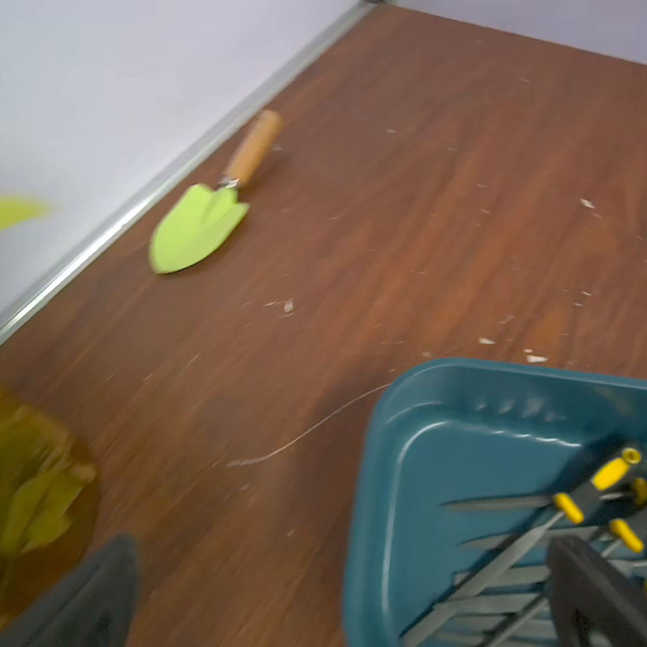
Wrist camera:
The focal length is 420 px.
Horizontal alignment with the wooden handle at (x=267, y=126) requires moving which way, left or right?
Left, I think.

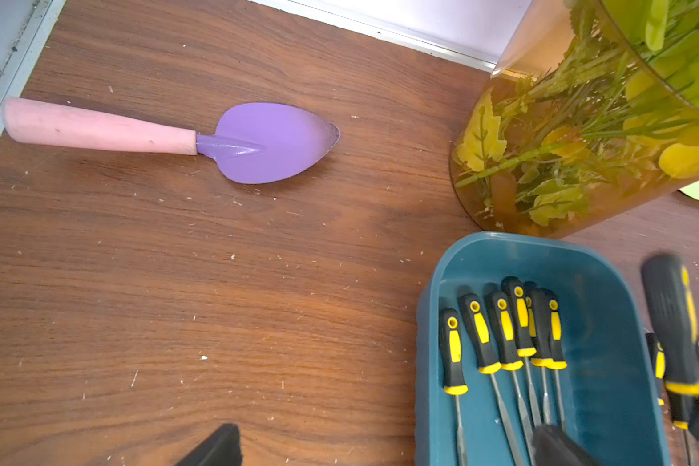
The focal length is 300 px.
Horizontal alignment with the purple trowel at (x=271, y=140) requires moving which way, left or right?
Left, I think.

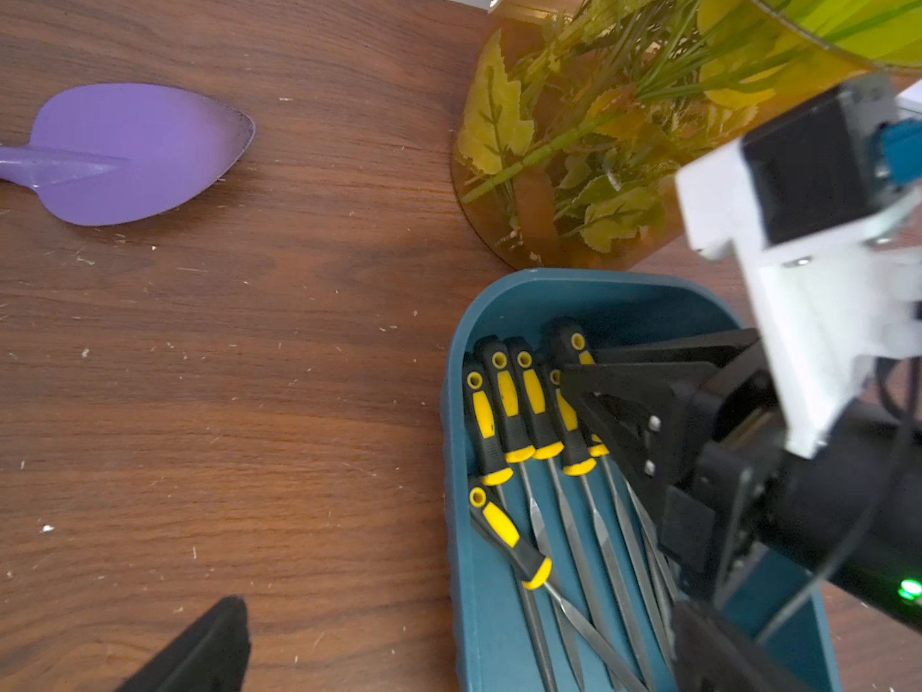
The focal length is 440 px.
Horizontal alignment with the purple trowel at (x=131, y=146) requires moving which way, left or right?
Left, I think.

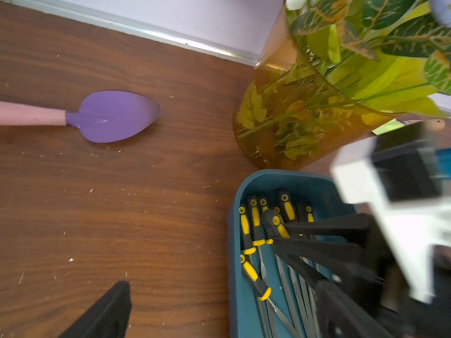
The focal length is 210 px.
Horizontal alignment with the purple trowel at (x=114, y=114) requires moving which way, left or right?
Left, I think.

